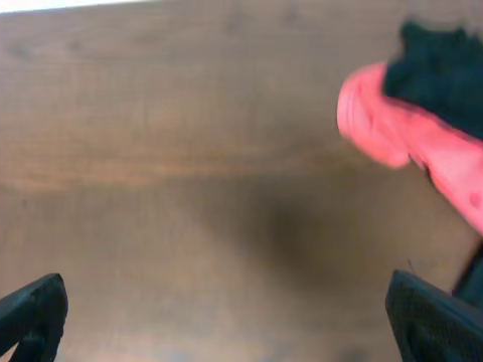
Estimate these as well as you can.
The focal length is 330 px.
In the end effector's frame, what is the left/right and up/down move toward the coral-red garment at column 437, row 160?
Right: 22.2 cm and down: 5.1 cm
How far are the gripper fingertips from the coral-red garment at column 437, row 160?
Approximately 33.6 cm
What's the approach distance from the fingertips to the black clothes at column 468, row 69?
Approximately 32.0 cm
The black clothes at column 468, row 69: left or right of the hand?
Right
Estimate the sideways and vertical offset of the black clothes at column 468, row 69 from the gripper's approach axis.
Right: 27.9 cm and up: 3.2 cm
